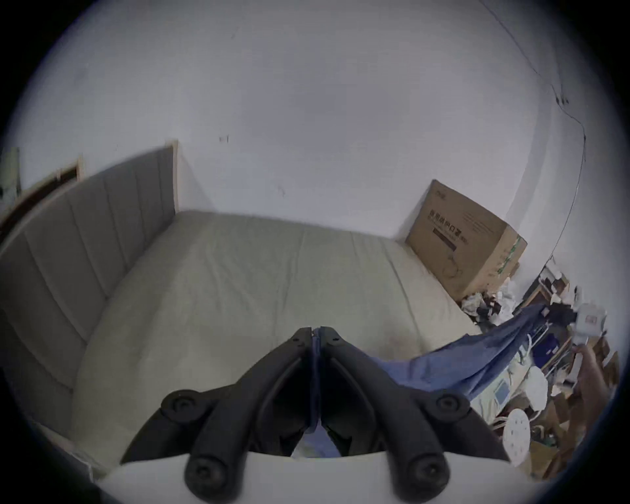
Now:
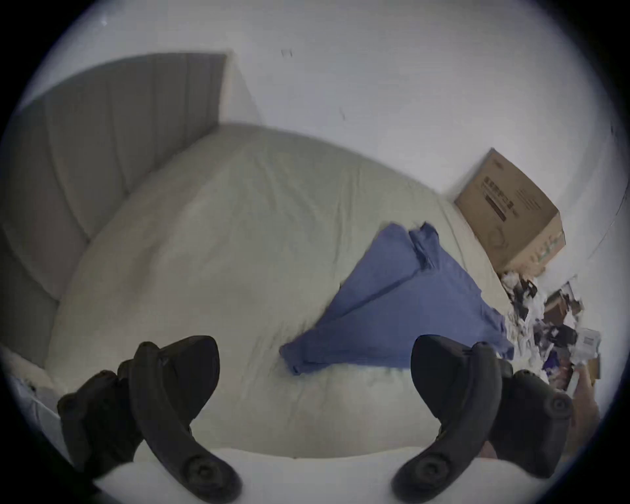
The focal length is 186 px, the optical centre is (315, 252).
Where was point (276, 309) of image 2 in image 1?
hidden
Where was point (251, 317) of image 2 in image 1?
hidden
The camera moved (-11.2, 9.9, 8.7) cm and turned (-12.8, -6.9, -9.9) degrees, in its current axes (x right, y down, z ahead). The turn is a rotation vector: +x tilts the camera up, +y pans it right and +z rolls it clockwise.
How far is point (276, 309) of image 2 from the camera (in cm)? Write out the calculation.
Match in image 1: hidden, so can't triangulate
Estimated depth ≈ 29.5 cm
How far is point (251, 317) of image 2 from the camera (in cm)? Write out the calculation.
Match in image 1: hidden, so can't triangulate
Estimated depth ≈ 27.3 cm
